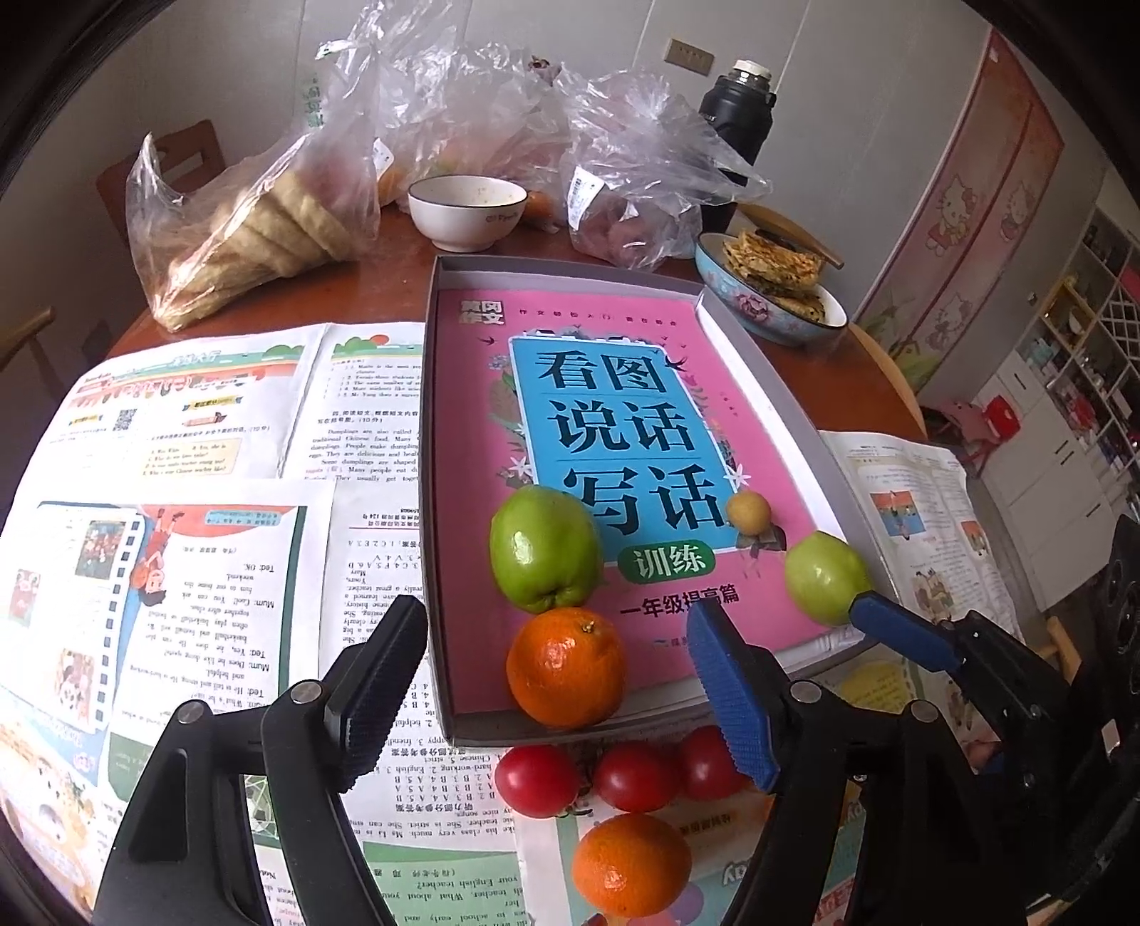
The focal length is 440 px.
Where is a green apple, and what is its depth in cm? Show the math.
Position in the image: (546, 549)
Endpoints: (489, 558), (599, 536)
Apparent size = sqrt((599 - 489)^2 + (558 - 536)^2) = 112 px
Physical size: about 4.1 cm
Depth = focal length * physical size / apparent size = 440 * 4.1 / 112 = 16.1 cm
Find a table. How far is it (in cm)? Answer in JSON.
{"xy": [877, 399], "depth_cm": 39.4}
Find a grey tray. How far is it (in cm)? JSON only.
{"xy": [777, 385], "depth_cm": 27.3}
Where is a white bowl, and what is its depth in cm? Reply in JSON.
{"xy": [467, 211], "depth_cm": 31.2}
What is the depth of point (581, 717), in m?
0.125
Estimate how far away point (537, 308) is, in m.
0.307
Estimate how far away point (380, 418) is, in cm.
23.1
